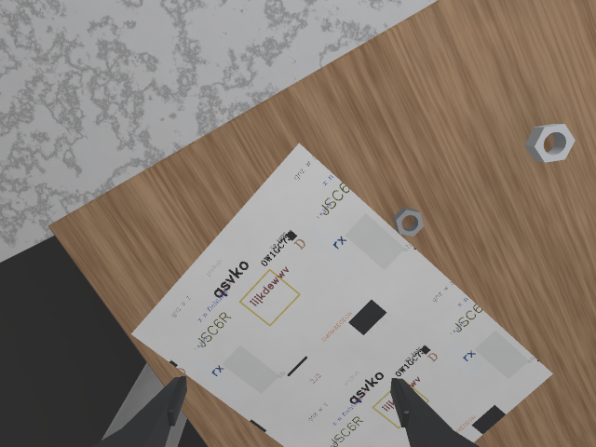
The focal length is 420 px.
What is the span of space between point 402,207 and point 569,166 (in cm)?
13.0

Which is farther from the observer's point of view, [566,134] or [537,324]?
[537,324]

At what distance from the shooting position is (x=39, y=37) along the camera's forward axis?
1085 millimetres

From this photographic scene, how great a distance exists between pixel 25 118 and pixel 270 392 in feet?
3.683

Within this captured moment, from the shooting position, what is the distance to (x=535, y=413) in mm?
379

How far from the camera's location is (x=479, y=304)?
13.87 inches

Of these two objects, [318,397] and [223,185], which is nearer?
[223,185]

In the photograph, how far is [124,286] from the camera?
34.3cm

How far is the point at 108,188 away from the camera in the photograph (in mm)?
1182

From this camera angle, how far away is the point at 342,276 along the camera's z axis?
0.344m

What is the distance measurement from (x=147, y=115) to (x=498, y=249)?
1023mm

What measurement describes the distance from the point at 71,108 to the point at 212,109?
0.375 m

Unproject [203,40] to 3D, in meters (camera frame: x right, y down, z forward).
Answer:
(-0.244, -0.472, 1.093)

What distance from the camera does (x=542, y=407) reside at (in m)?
0.378

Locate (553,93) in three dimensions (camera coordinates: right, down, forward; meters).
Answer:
(0.188, -0.096, 0.312)

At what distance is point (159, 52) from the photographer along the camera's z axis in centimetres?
109.8

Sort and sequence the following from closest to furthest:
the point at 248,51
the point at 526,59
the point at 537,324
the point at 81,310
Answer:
the point at 526,59
the point at 537,324
the point at 81,310
the point at 248,51
